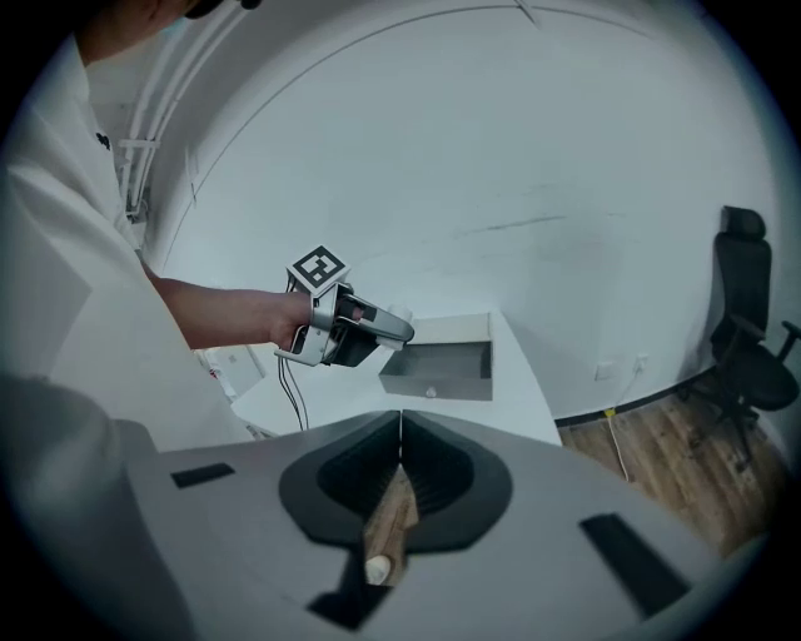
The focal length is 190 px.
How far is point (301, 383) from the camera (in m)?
0.47
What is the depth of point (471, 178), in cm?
50.7
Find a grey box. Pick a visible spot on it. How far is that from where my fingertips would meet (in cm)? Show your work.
Where the fingertips would meet: pixel (389, 407), depth ≈ 10.7 cm
Grey box: pixel (457, 371), depth ≈ 35.6 cm
Forward = object depth − fingertip depth = 35.6 − 10.7 = 24.9 cm
Right of the fingertips ≈ 11.6 cm
Down from the fingertips ≈ 5.0 cm
Distance = √(forward² + right² + down²) = √(24.9² + 11.6² + 5.0²) = 27.9 cm
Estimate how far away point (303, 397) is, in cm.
41.4
